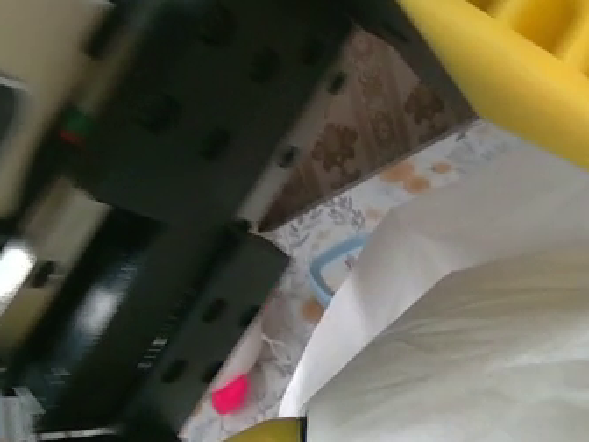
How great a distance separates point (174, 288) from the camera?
13.8 centimetres

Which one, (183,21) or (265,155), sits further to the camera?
(265,155)

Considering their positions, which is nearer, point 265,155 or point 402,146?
point 265,155

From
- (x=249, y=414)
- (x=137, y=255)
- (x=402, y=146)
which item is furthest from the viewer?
(x=402, y=146)

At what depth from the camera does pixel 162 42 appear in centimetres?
10.7

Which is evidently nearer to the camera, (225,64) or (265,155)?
(225,64)

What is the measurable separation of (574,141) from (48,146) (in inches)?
3.45

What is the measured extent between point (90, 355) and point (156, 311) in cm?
1.5

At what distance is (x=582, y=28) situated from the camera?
8.9cm

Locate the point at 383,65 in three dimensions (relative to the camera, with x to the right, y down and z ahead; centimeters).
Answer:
(11.2, -19.7, 85.9)

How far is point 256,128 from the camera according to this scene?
0.128m

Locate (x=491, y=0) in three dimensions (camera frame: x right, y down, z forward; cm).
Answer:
(2.9, -3.2, 9.8)

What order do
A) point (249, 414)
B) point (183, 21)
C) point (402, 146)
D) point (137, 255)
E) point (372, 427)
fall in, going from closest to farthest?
point (372, 427) < point (183, 21) < point (137, 255) < point (249, 414) < point (402, 146)

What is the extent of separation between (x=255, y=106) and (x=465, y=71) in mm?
38

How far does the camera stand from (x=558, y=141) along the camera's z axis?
0.357ft

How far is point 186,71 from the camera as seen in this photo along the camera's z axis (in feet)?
0.354

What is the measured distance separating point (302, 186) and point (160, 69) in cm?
80.5

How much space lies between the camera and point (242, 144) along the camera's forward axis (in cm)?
12.8

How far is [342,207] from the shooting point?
2.733ft

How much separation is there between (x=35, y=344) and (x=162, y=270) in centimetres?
2.8

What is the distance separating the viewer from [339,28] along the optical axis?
128 millimetres

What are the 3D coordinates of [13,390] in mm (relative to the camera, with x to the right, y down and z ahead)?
(-55, 33, 134)

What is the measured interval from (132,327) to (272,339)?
592 millimetres
